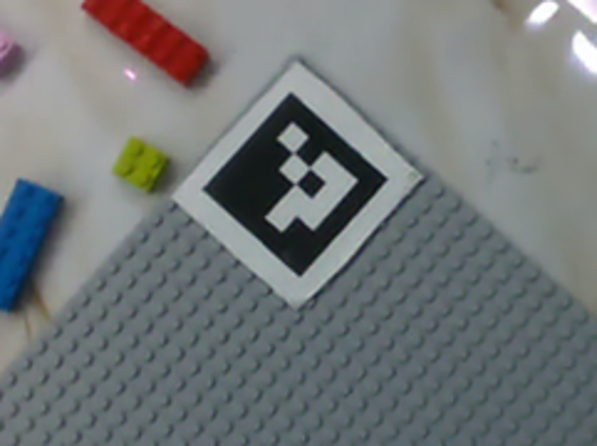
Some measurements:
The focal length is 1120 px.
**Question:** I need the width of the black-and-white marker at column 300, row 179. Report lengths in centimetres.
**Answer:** 6.6 centimetres or so.

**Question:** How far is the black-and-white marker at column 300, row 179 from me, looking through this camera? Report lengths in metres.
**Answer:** I'd estimate 0.424 metres.

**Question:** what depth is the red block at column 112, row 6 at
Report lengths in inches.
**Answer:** Roughly 16.6 inches.

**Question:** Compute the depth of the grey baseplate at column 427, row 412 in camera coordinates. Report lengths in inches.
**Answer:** It's roughly 16.6 inches from the lens.

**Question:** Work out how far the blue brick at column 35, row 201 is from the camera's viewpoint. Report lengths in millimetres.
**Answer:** Looks like 418 millimetres.

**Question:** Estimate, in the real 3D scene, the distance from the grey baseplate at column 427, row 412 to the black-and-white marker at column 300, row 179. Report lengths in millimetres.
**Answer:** It's about 100 millimetres.

